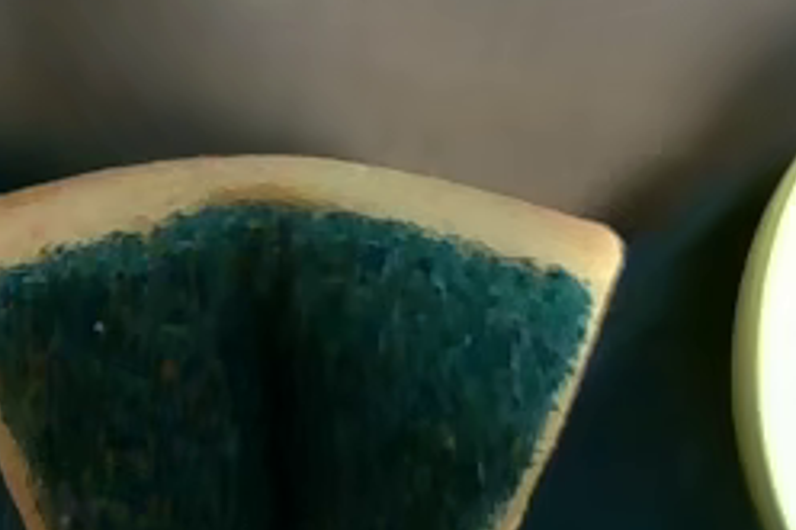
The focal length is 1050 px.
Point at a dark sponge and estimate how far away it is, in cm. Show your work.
Location: (284, 367)
Endpoints: (43, 513), (572, 365)
Size in pixels = sqrt((572 - 43)^2 + (513 - 365)^2) = 549 px
True size ≈ 4.2 cm
Distance from the camera = focal length * true size / size in pixels = 1050 * 4.2 / 549 = 8.0 cm
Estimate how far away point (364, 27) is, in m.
0.26
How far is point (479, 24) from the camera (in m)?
0.27
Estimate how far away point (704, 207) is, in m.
0.27
